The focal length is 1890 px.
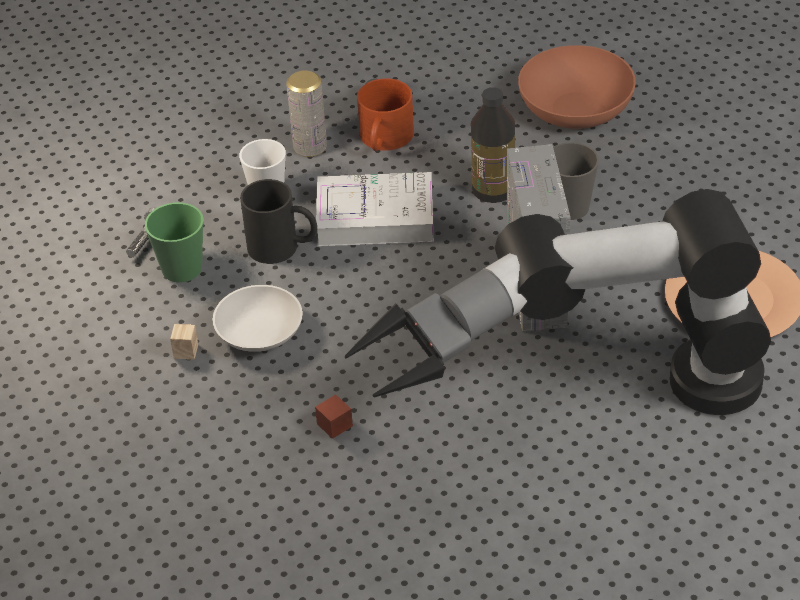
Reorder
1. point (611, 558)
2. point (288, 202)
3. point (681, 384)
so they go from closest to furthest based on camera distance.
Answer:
point (611, 558), point (681, 384), point (288, 202)

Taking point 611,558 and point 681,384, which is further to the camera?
point 681,384

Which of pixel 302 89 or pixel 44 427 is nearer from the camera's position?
pixel 44 427

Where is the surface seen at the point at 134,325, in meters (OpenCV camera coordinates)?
(-0.379, 0.036, 2.690)

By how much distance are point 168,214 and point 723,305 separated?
833mm

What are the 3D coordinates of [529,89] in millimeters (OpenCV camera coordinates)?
(206, -335, 2997)

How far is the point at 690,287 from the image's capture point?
234.3 centimetres

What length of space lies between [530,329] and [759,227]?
0.401 meters

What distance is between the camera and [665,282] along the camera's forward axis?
2706 mm

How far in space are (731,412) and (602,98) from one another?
0.692 metres

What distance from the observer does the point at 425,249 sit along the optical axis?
2778mm

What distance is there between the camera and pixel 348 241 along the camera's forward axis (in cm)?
278.8

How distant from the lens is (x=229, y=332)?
8.728ft

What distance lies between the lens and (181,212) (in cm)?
274.3

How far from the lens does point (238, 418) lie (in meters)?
2.553

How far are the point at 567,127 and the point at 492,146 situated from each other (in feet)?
0.674

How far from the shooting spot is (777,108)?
117.20 inches
